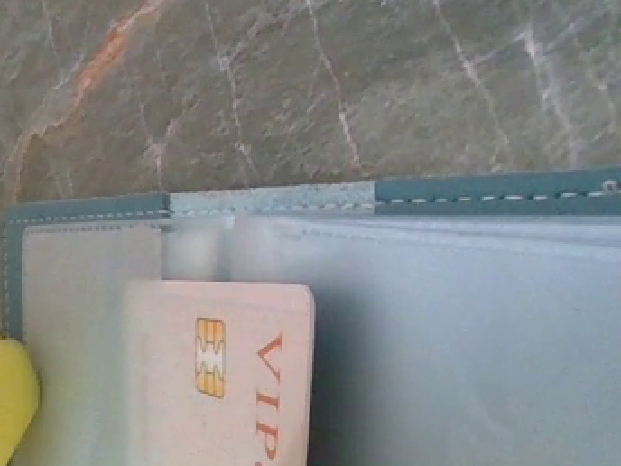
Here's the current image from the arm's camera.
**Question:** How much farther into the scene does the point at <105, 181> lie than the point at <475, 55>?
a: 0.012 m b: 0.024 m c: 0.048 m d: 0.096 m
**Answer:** c

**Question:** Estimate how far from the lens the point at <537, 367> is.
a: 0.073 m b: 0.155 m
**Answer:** a

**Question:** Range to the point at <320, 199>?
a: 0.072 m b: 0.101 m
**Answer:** b

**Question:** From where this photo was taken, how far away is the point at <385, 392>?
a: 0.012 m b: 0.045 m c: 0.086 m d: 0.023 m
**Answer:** c

